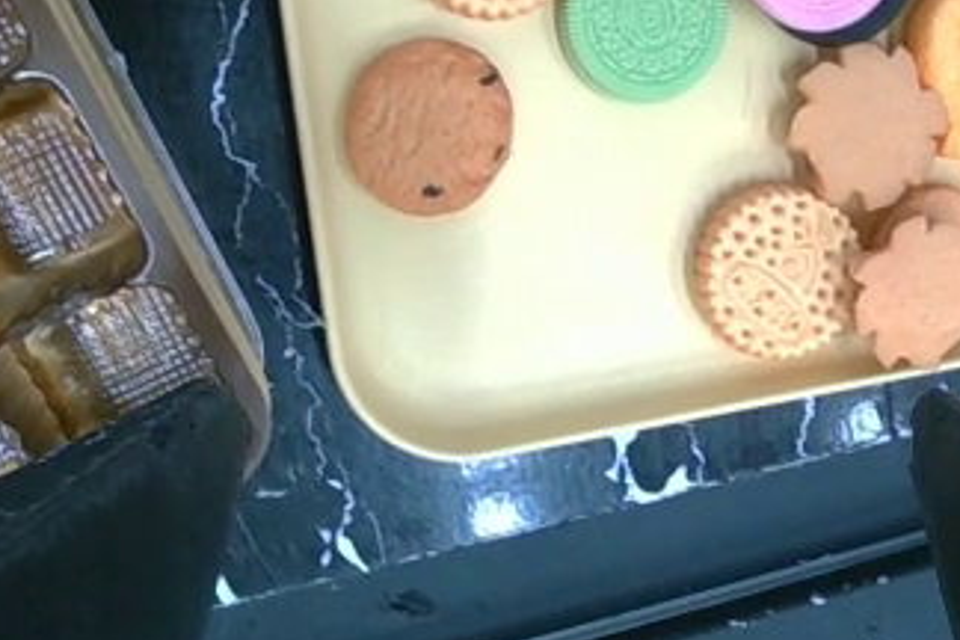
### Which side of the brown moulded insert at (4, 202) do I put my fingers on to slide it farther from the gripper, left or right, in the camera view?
right

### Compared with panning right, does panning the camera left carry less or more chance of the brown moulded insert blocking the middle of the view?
more

